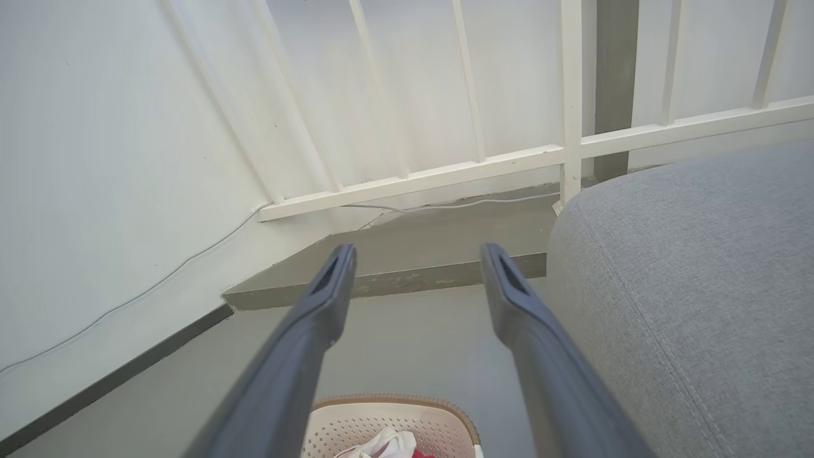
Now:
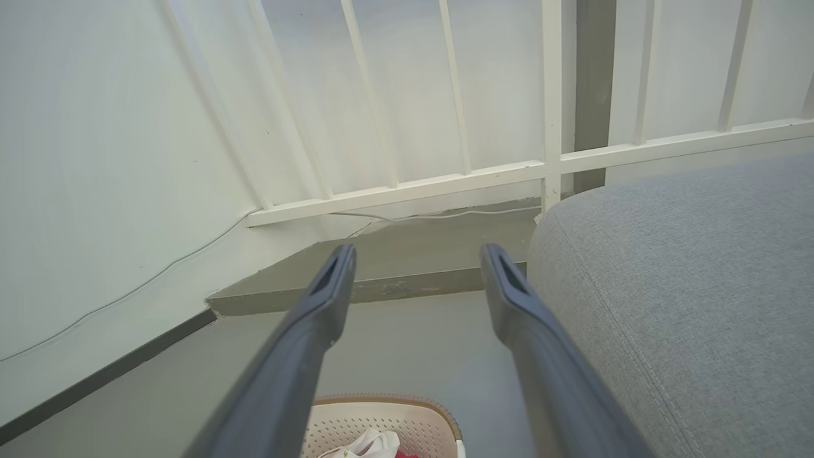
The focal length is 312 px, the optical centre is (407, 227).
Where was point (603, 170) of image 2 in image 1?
[626, 153]
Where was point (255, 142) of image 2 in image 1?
[263, 135]
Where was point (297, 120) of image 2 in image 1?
[304, 112]
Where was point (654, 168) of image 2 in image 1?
[681, 149]
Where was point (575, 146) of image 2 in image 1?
[595, 128]
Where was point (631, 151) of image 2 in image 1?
[658, 132]
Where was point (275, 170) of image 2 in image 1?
[284, 164]
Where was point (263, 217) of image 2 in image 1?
[274, 212]
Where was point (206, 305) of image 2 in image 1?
[222, 300]
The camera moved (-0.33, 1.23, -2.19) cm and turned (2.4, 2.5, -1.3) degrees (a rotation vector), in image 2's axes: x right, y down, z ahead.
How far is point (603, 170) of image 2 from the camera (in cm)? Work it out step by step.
Match in image 1: (626, 153)
Lens distortion: small
Corrected for the turn = (626, 153) rotated by (-2.4, -2.5, 1.3) degrees = (606, 173)
Disparity in x = 606 - 603 = 3 px, too small to triangulate
Depth ≈ 87.1 cm
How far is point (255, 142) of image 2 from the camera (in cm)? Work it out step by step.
Match in image 1: (263, 135)
Lens distortion: small
Corrected for the turn = (263, 135) rotated by (-2.4, -2.5, 1.3) degrees = (250, 144)
Disparity in x = 250 - 255 = -5 px, too small to triangulate
Depth ≈ 83.7 cm
